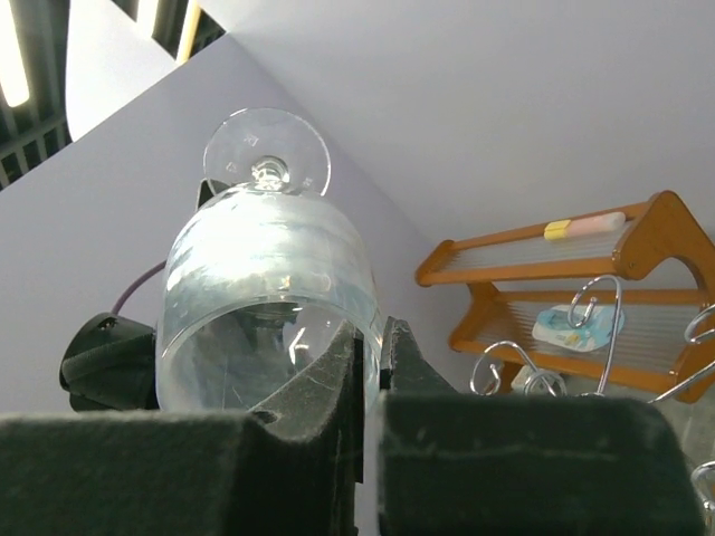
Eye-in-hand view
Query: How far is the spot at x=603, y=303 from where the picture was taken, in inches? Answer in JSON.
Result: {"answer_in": 25.4}
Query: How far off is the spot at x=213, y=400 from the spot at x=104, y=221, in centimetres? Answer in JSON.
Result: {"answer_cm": 77.2}
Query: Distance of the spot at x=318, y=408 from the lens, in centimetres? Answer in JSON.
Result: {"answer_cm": 7.8}
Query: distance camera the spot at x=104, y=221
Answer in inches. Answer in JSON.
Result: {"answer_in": 32.9}
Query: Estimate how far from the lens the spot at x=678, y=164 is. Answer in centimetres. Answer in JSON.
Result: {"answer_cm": 55.4}
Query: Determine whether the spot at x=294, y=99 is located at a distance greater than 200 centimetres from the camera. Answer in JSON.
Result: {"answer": false}
